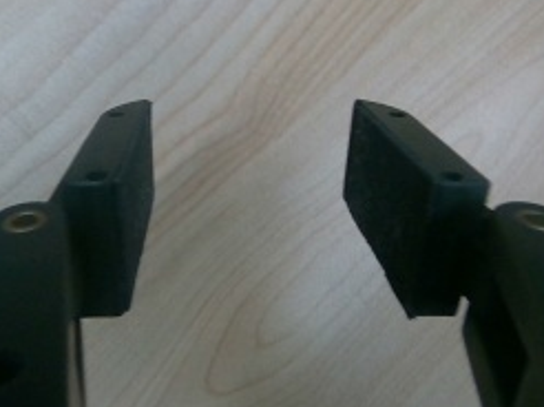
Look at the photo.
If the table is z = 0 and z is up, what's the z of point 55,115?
0.0 inches

